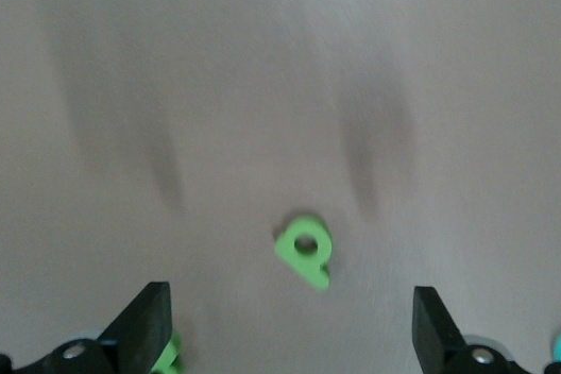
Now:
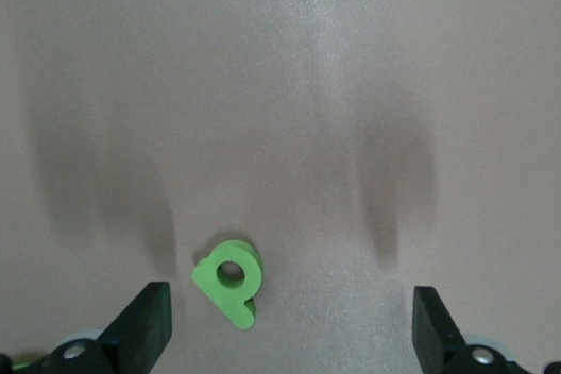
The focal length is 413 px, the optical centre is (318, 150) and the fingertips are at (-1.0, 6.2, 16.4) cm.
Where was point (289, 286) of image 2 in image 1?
[355, 249]
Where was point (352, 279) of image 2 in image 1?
[409, 239]
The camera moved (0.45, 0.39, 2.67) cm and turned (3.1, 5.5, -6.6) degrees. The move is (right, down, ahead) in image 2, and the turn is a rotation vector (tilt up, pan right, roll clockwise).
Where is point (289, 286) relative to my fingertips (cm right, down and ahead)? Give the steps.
Match in image 1: (355, 249)
Lens distortion: small
Without the rotation = (355, 249) rotated by (-3.1, -5.5, 6.6) degrees = (303, 274)
Parallax in x = 303 - 289 = 14 px
Pixels from centre = 303 - 318 = -15 px
Depth = (focal length · move right - pixels from centre · move ahead) / parallax = (413 · 0.45 - (-15) · 2.67) / 14 = (185.85 - (-40.05)) / 14 = 225.9 / 14 = 16.1 cm
Right of the camera = (x - centre x) · depth / focal length = (289 - 318) · 16.1 / 413 = -1.1 cm
Down from the camera = (y - centre y) · depth / focal length = (286 - 150) · 16.1 / 413 = 5.3 cm
Offset = (right, down, depth) - fingertips = (-1.1, 5.3, 16.1) - (-1.0, 6.2, 16.4) = (-0.1, -0.9, -0.3) cm
Between the fingers? yes
